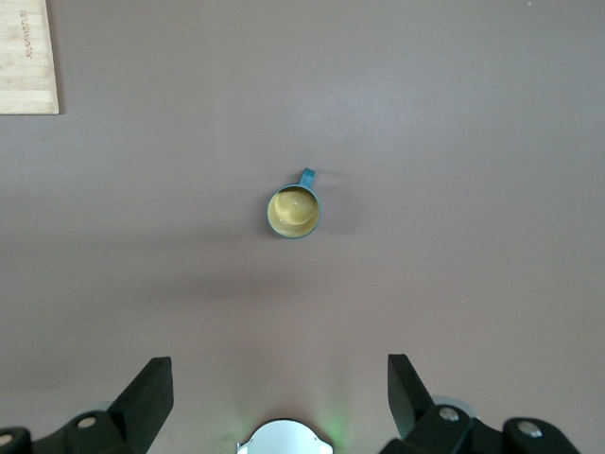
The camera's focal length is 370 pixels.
- Report the depth difference of point (561, 349) with respect to point (404, 427).
- 0.549 meters
- How far away does point (460, 112) sit from the point where this was shot?
- 0.601 meters
- For this image, is point (325, 169) less than 1 meter away from the camera? Return a boolean.
- true
- how far is point (460, 112) from point (170, 140) in real life
- 0.488 meters
- How far does the camera sit from point (170, 140)?
- 0.618 meters
- Point (356, 207) — depth?
- 0.634 meters
